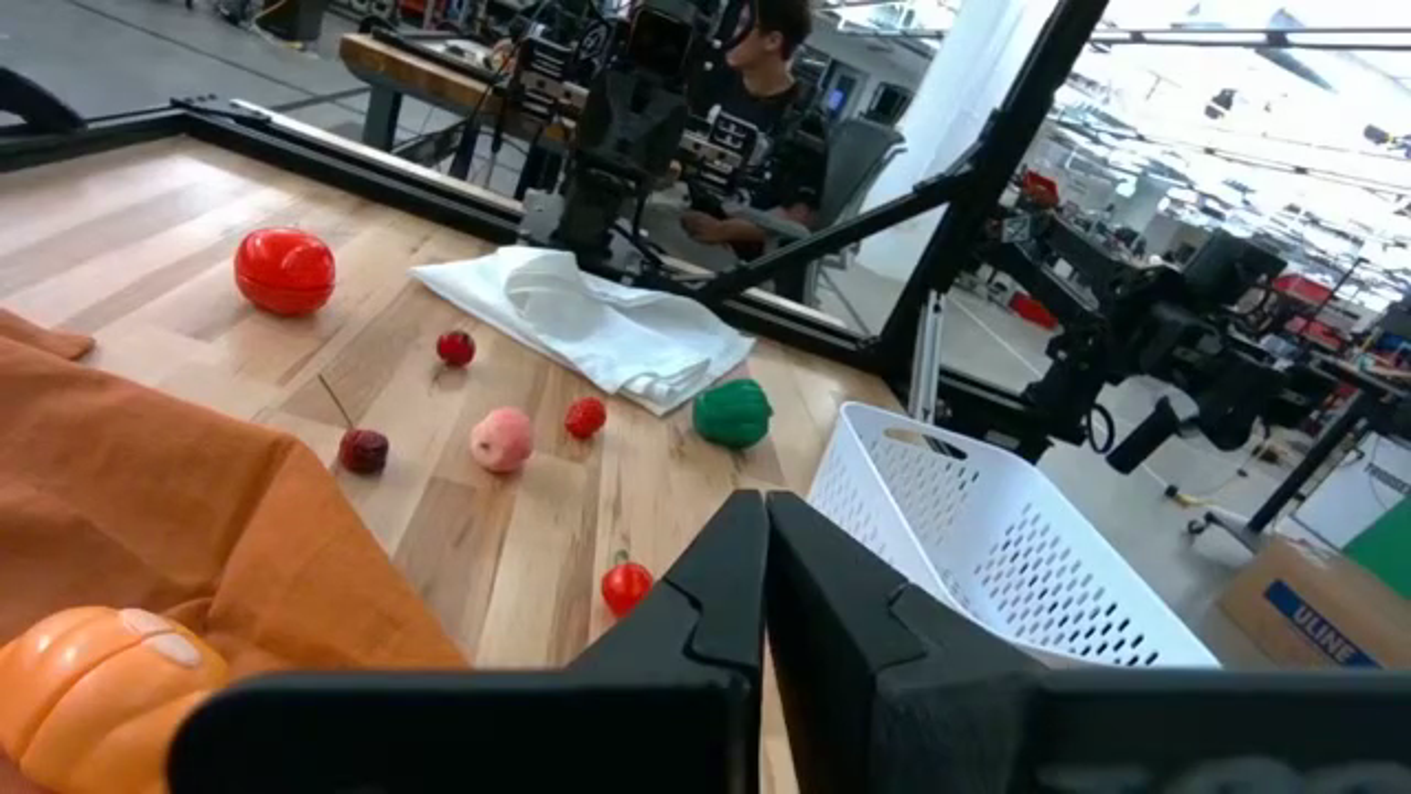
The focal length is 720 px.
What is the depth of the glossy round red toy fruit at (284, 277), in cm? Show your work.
Real span ≈ 5.1 cm
Edges: (284, 228), (284, 314)
Span in pixels = 314 - 228 = 86 px
Distance = focal length · real span / span in pixels = 720 · 5.1 / 86 = 42.7 cm
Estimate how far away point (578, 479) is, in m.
0.403
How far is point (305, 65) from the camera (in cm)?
381.6
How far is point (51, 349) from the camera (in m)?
0.311
